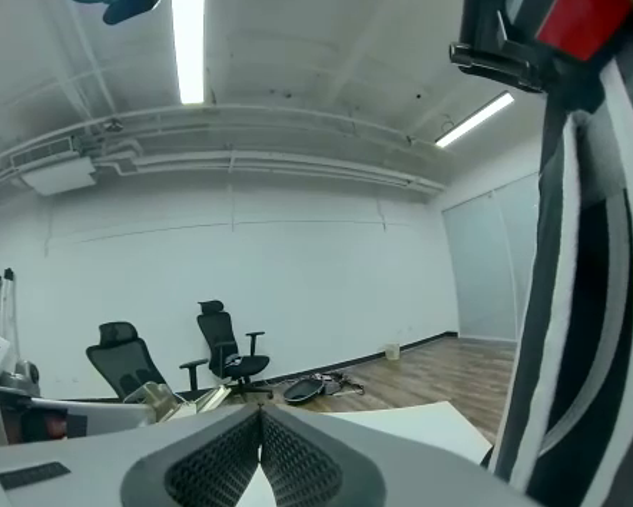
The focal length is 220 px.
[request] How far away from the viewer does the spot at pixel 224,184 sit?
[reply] The spot at pixel 224,184 sits about 266.3 cm away.
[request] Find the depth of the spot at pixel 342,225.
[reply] The spot at pixel 342,225 sits about 329.7 cm away.
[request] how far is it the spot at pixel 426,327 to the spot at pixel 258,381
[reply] I'd say 299.3 cm.
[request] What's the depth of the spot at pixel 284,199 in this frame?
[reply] About 298.4 cm from the camera.
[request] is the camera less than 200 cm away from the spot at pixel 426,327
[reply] Nope
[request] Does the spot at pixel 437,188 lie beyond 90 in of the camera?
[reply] Yep
